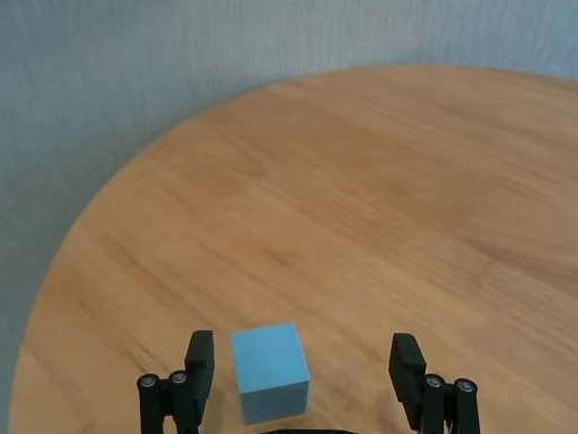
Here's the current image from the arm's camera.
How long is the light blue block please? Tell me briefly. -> around 4.2 centimeters
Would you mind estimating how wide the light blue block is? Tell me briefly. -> That'd be about 3.0 centimeters.
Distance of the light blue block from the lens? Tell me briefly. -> Roughly 18.9 centimeters.
